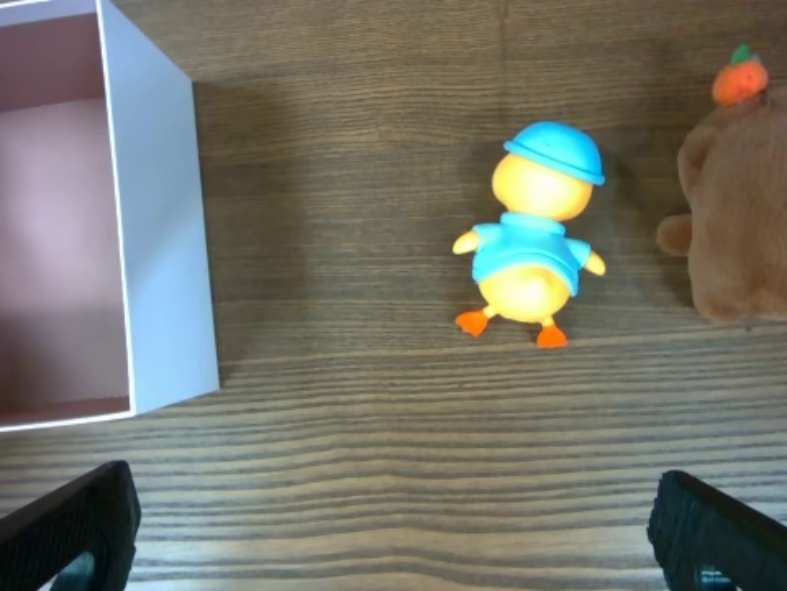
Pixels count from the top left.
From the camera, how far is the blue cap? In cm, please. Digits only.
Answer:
26.1
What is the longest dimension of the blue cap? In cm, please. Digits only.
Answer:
4.3
